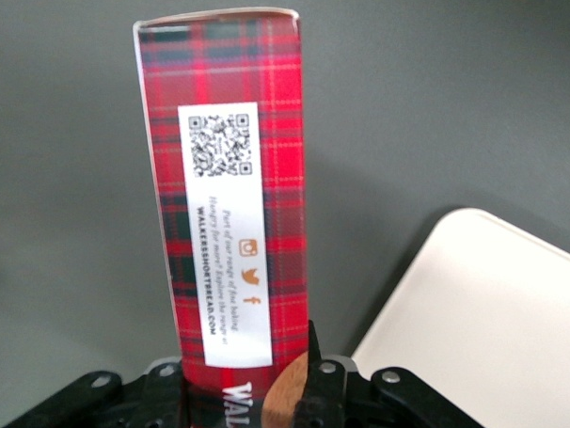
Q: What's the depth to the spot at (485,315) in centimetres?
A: About 36.0cm.
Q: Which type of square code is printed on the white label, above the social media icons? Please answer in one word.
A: QR
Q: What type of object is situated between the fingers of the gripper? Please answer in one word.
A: Box
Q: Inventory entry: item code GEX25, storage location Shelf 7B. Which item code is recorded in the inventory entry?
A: GEX25
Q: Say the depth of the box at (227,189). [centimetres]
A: About 9.0cm.
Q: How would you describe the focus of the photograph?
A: The image is slightly soft, so the small printed text is not crisp.
